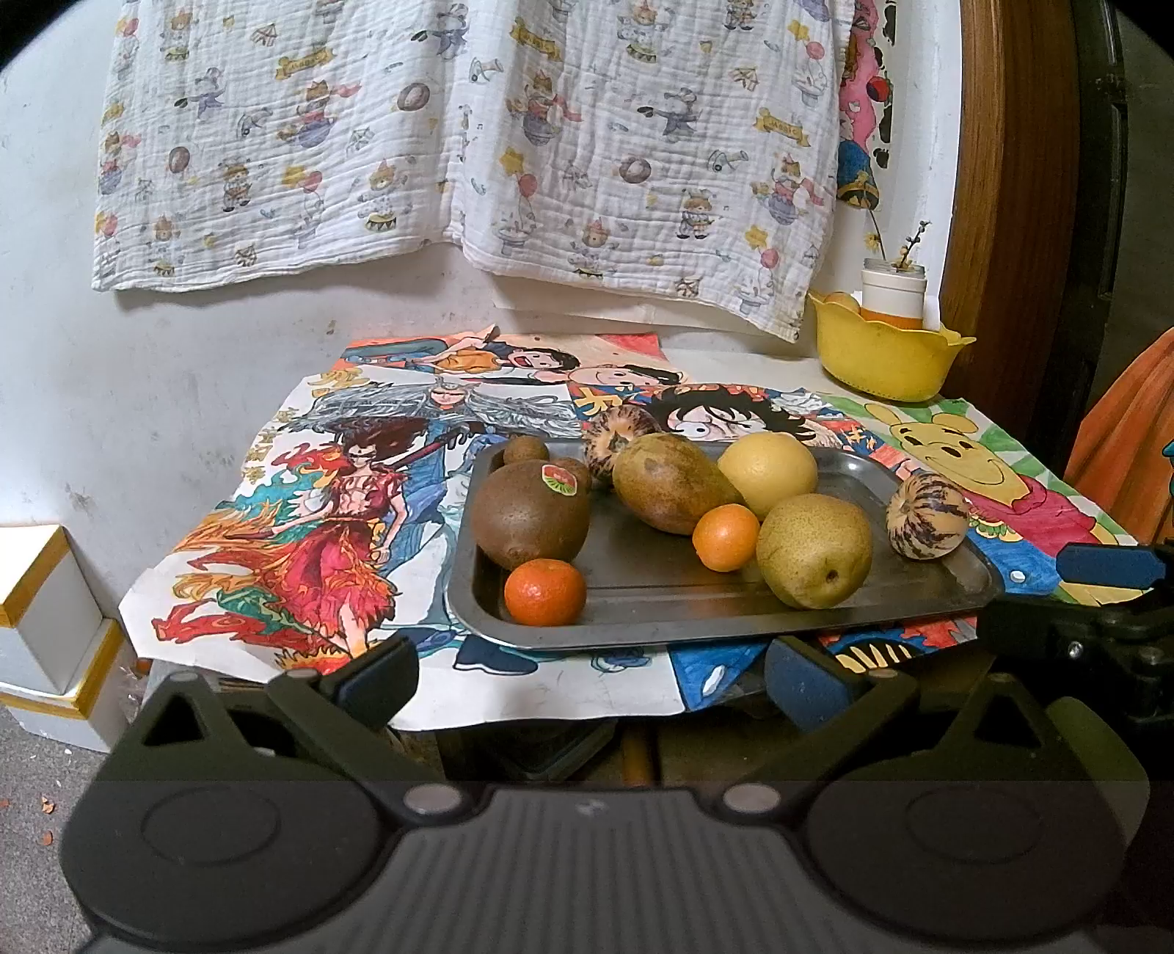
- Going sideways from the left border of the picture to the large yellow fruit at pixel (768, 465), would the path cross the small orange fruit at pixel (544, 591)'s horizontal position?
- yes
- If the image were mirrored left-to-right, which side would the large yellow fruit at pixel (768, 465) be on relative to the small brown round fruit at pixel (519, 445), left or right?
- left
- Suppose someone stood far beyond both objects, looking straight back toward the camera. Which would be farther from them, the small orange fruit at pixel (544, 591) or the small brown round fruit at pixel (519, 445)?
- the small orange fruit
